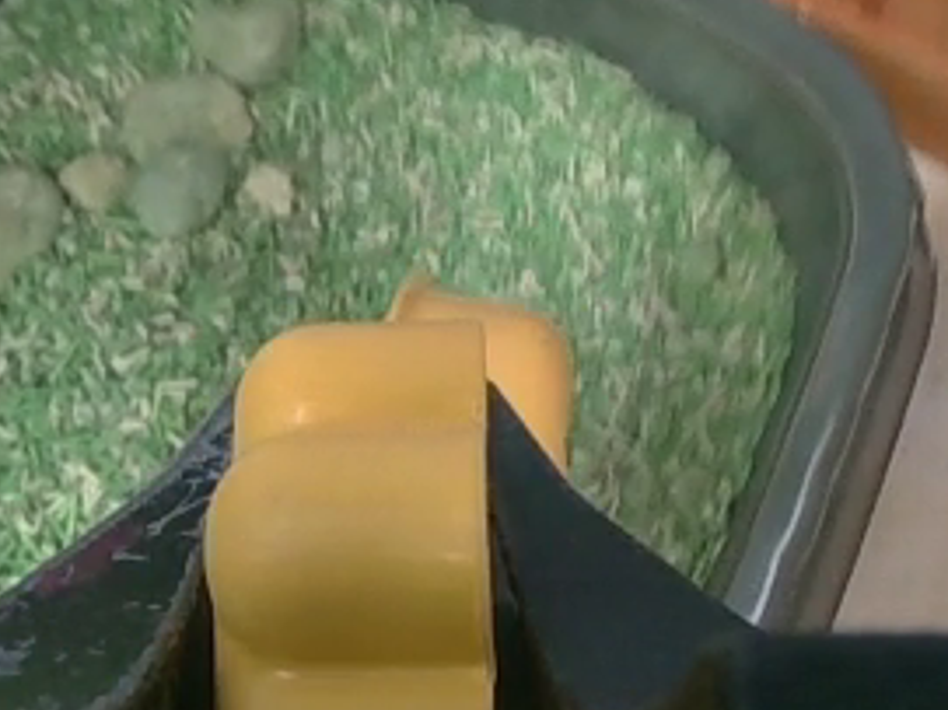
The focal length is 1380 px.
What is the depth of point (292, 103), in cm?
37.4
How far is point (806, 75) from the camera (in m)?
0.275
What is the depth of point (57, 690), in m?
0.072
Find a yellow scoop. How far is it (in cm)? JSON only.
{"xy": [362, 624], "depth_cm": 8.4}
